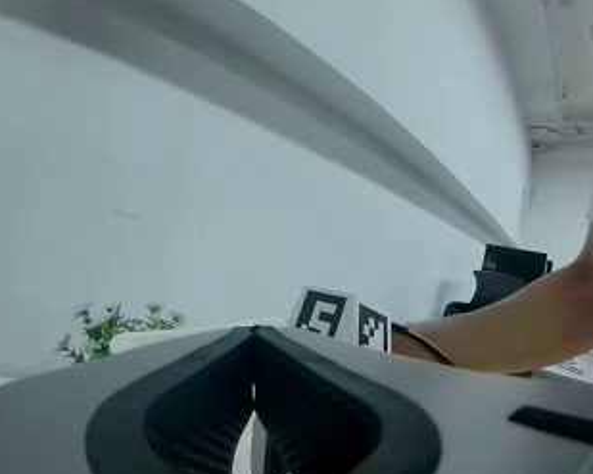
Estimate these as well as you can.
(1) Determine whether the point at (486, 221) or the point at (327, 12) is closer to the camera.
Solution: point at (327, 12)
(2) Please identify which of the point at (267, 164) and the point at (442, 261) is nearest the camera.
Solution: point at (267, 164)
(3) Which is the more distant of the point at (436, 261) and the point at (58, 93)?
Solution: point at (436, 261)
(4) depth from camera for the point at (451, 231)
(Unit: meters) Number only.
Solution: 1.83
